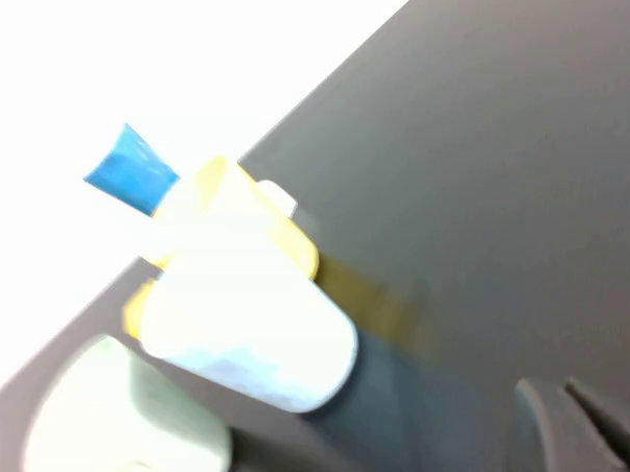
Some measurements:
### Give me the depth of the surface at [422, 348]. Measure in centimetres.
25.4

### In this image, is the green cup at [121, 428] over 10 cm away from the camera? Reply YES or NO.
YES

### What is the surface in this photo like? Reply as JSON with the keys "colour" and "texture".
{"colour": "dark grey", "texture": "smooth"}

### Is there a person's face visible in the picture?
No, no face can be seen in the picture.

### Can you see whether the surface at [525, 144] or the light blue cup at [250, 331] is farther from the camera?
surface at [525, 144]

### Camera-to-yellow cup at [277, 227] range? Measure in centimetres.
32.6

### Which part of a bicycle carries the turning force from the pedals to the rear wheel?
The chain usually carries the force from the pedals to the rear wheel.

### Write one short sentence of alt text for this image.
Pastel cup-like objects stand near the edge of a dark surface against a glaring white background.

